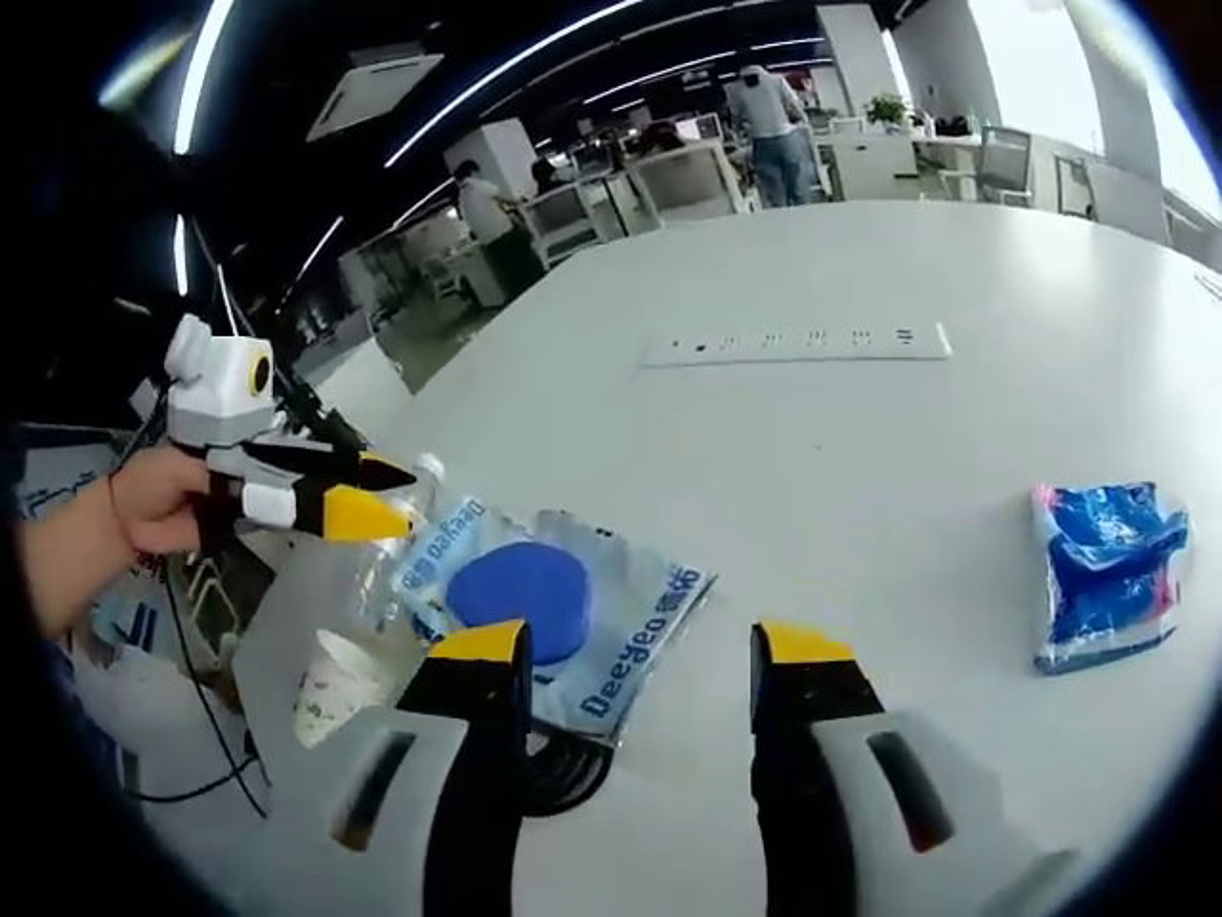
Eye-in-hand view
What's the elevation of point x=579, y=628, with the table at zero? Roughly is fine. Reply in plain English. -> It's 1 in up.
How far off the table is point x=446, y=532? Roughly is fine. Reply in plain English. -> It's 1 in up.
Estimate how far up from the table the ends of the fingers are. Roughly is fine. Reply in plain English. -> I'd estimate 3 in.
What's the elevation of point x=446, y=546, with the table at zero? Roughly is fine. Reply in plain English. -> Its height is 1 in.
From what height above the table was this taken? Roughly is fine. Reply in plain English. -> It's 8 in up.
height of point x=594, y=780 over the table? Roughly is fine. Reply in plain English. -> Its height is 0 in.
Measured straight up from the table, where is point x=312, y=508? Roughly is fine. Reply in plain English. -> It's 5 in up.
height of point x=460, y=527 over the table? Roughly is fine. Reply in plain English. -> Its height is 1 in.
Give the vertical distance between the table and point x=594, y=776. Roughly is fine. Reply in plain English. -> It's 0 in up.
